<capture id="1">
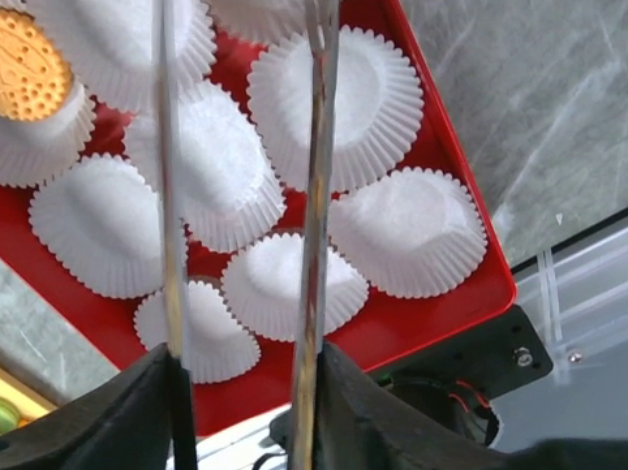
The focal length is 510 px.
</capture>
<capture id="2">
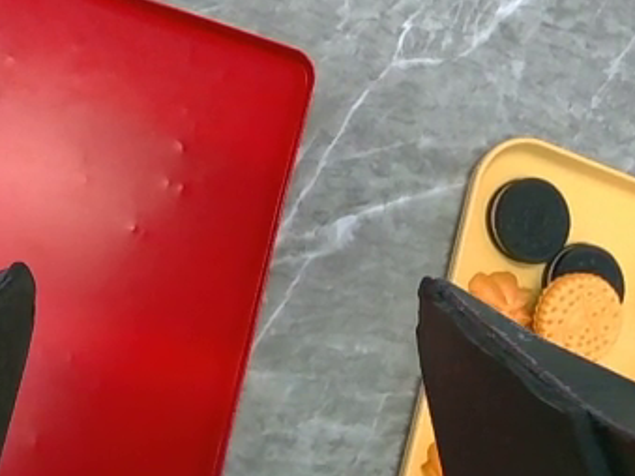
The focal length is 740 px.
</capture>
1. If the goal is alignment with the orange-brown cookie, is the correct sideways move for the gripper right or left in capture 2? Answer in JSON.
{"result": "right"}
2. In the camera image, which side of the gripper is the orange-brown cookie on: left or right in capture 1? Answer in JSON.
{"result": "left"}
